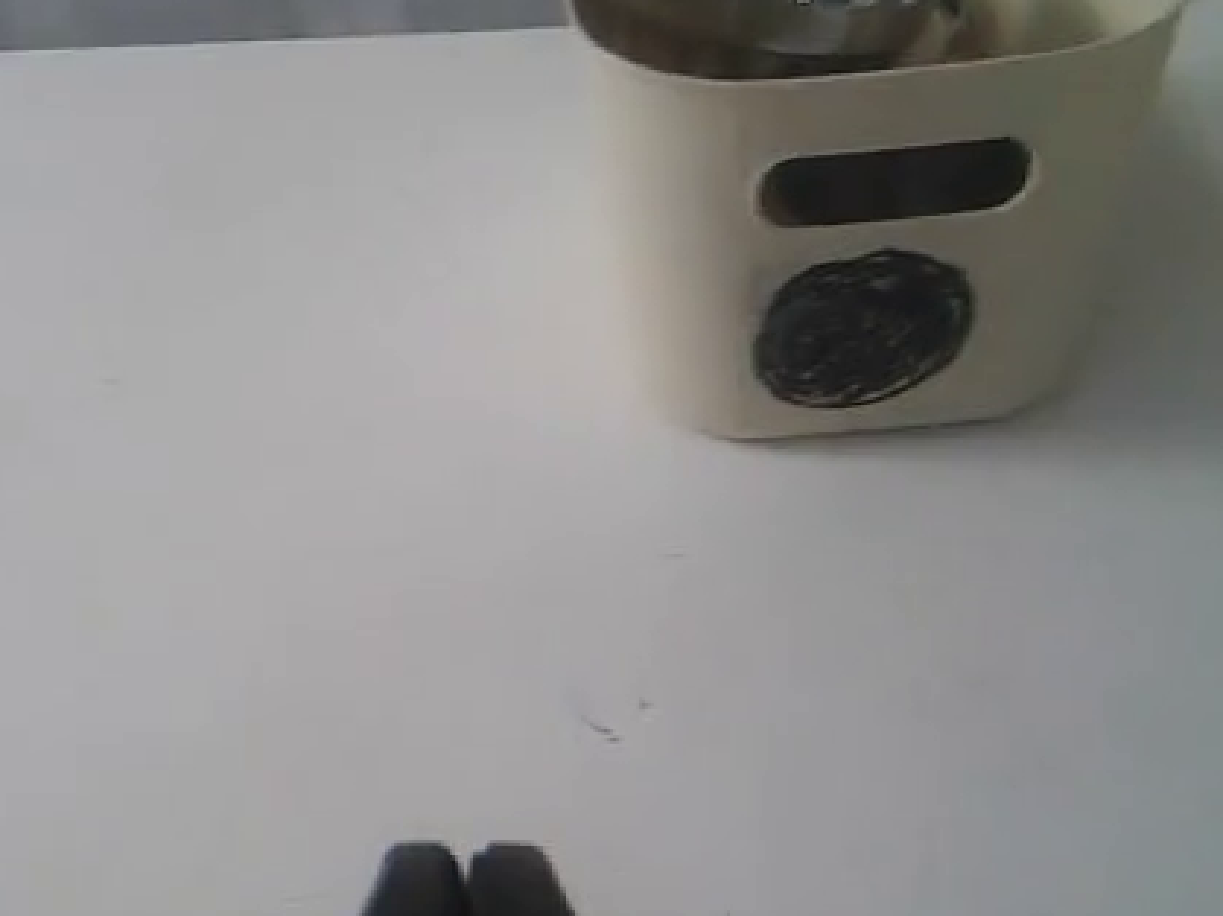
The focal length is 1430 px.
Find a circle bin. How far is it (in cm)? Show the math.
Position in the image: (862, 249)
Endpoints: (609, 188), (1125, 180)
Size in pixels = sqrt((1125 - 609)**2 + (188 - 180)**2) = 516 px
True size ~ 15.1 cm
Distance from the camera = focal length * true size / size in pixels = 1430 * 15.1 / 516 = 41.8 cm
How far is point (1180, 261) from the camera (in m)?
0.563
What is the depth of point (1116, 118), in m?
0.403
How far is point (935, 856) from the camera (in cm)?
38.6
